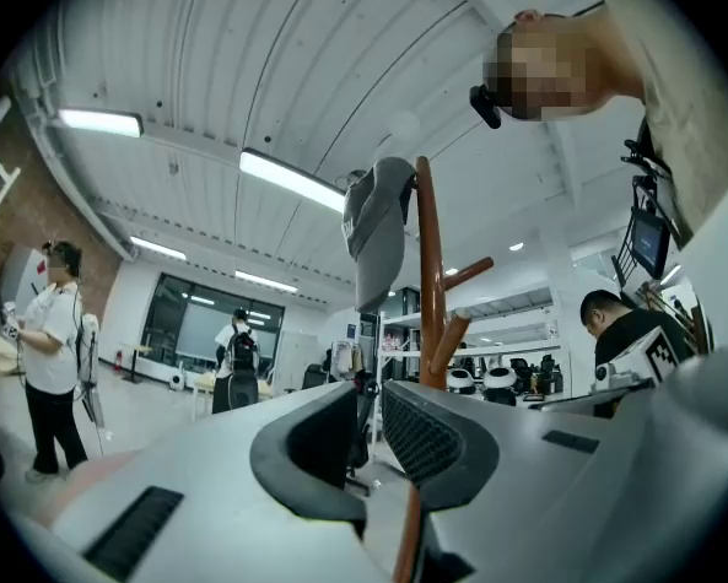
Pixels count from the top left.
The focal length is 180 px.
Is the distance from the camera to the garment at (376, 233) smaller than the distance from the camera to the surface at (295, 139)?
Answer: Yes
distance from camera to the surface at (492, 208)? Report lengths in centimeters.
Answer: 171.4
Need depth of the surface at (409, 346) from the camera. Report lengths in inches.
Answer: 105.9
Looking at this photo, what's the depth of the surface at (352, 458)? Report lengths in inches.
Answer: 49.7
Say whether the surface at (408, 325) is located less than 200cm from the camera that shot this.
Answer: No
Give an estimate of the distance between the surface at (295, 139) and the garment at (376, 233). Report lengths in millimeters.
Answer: 1689
